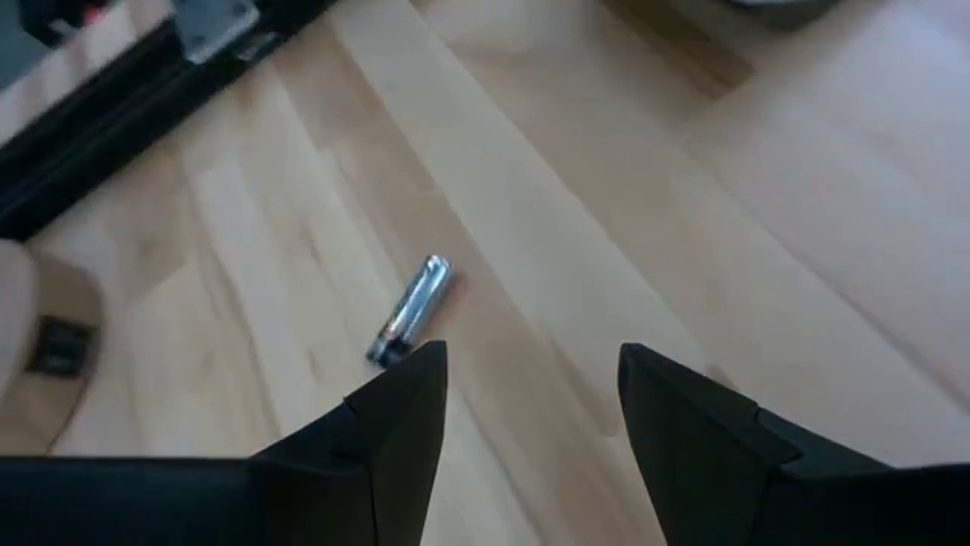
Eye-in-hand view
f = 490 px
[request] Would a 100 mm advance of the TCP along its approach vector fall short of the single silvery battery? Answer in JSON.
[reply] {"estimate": false}
